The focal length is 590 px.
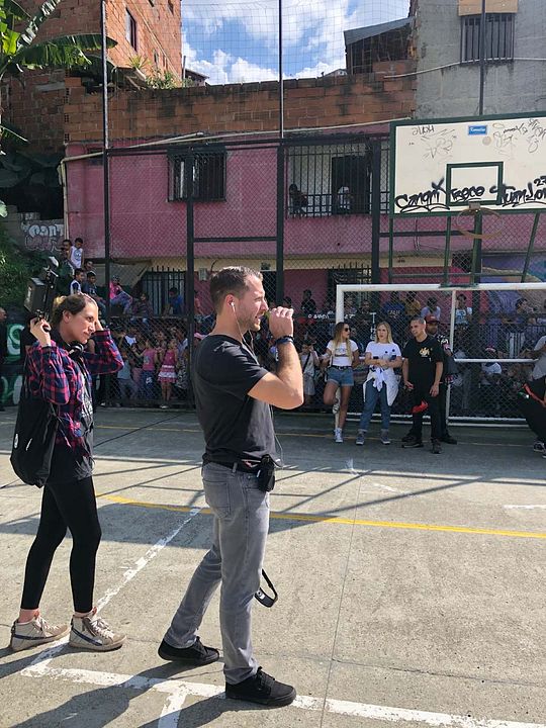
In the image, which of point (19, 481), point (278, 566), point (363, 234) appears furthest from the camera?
point (363, 234)

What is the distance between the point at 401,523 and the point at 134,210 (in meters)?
12.6

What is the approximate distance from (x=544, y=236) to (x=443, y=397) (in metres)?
7.10

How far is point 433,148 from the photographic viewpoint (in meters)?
9.07

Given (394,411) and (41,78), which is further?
(41,78)

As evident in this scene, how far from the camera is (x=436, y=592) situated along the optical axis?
12.5ft

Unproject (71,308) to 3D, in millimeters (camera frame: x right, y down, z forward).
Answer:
(-1121, -306, 3271)

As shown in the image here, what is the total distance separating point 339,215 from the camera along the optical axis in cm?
1477

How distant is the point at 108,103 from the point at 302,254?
653cm

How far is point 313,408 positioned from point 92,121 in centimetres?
1042

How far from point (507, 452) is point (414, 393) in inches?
56.2

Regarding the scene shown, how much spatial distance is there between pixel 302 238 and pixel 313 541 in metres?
11.3

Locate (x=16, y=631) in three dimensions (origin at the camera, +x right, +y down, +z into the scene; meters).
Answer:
(-1.38, 1.44, 3.17)

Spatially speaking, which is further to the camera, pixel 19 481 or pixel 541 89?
pixel 541 89

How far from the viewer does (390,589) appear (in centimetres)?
385

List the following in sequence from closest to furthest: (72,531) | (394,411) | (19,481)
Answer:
(72,531) → (19,481) → (394,411)

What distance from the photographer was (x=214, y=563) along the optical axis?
9.47 ft

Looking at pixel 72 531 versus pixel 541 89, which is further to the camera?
pixel 541 89

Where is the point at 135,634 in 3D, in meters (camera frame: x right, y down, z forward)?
(-0.77, 1.52, 3.32)

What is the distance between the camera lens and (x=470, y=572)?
4.11 metres

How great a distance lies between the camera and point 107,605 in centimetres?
362

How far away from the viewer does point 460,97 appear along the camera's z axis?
14.8m

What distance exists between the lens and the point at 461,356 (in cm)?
889
